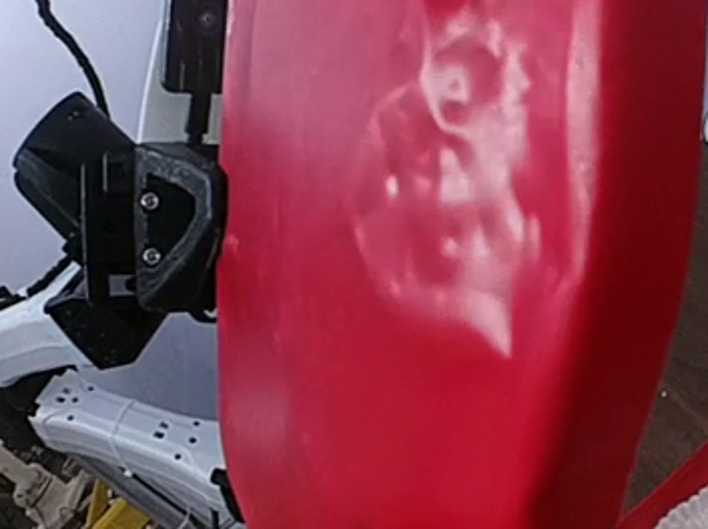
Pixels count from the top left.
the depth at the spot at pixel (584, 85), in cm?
5.2 cm
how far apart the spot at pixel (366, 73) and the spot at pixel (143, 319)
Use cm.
31.2 cm
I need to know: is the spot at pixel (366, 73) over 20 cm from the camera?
No
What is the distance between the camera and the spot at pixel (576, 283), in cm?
5.4 cm
